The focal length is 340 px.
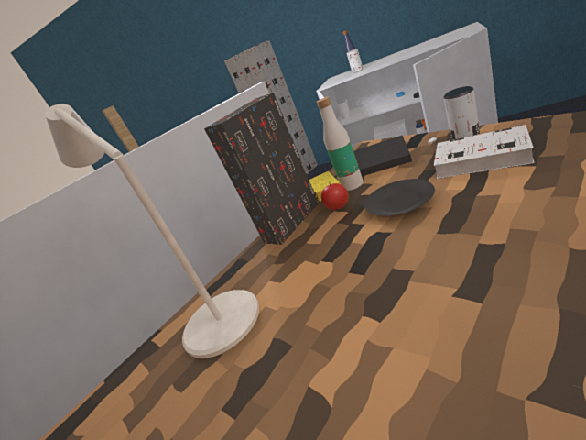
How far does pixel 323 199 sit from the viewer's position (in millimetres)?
781

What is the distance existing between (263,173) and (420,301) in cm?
40.5

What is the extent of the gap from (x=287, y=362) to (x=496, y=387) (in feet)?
0.840

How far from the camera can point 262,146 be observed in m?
0.715

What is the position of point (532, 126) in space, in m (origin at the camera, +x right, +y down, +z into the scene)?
(0.551, -0.214, 0.772)

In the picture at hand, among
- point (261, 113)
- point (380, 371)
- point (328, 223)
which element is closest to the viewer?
point (380, 371)

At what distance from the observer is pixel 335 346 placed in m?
0.467

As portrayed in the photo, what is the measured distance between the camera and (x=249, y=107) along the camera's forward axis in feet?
2.254

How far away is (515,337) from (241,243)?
95.0cm

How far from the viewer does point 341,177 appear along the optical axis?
853mm

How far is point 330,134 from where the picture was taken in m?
0.801

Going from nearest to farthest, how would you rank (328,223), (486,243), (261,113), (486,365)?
(486,365)
(486,243)
(261,113)
(328,223)

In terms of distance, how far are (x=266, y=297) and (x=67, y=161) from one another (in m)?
0.427

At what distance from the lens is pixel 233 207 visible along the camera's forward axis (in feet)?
3.897

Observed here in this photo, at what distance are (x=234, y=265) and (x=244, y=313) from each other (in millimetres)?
205

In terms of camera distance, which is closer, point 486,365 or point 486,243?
point 486,365

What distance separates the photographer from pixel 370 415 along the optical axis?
37.0 cm

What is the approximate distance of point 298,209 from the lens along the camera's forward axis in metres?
0.807

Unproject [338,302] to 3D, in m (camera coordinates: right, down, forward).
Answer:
(0.072, 0.132, 0.536)

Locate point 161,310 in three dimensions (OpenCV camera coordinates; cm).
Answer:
(-39.9, 27.4, 101.8)

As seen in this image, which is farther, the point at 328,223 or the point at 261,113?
the point at 328,223

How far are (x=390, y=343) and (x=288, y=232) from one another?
1.286 feet

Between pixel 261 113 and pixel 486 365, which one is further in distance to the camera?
pixel 261 113
